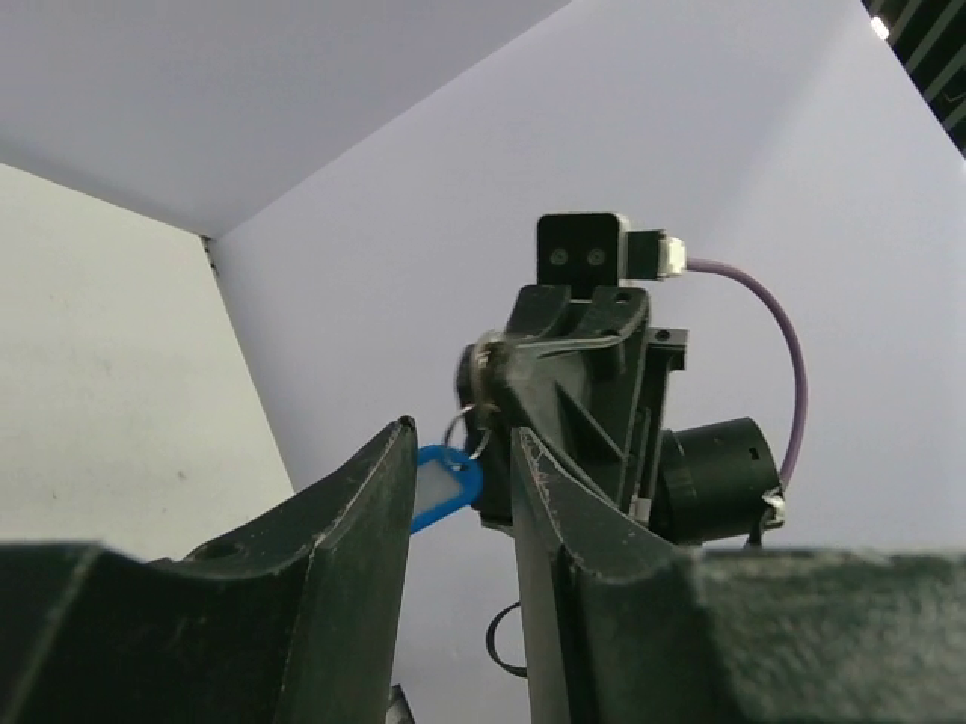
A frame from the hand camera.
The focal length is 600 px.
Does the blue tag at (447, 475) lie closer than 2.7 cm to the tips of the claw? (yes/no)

Yes

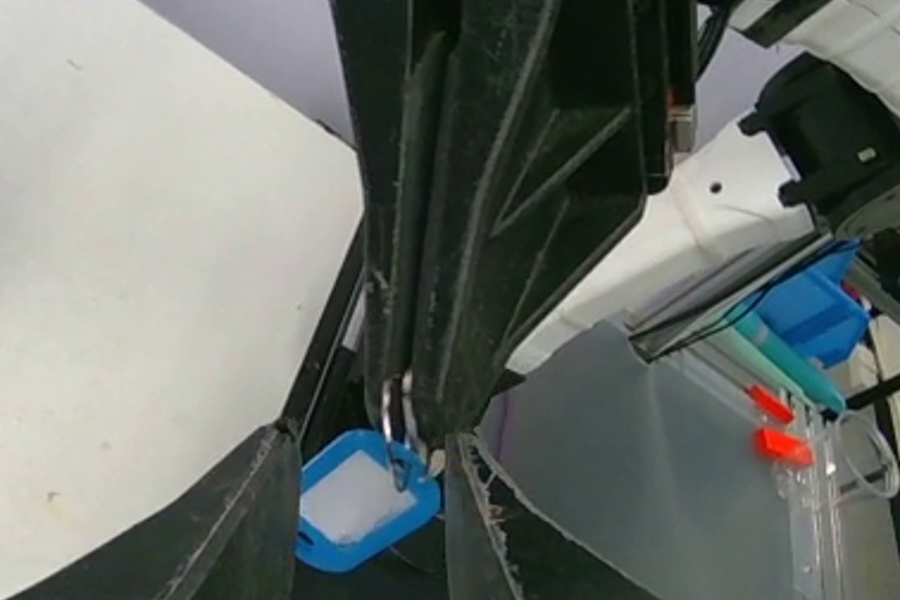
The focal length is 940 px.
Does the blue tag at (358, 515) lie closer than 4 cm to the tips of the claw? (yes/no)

Yes

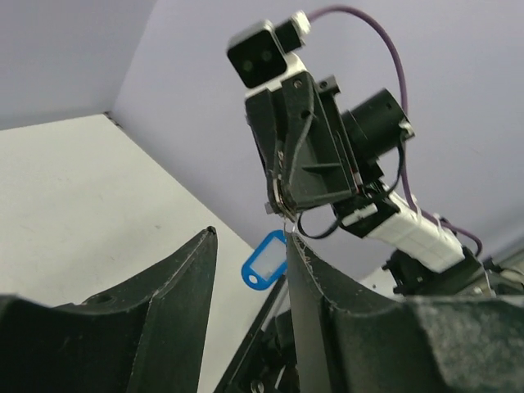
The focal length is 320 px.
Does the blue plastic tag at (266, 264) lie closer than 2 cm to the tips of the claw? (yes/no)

No

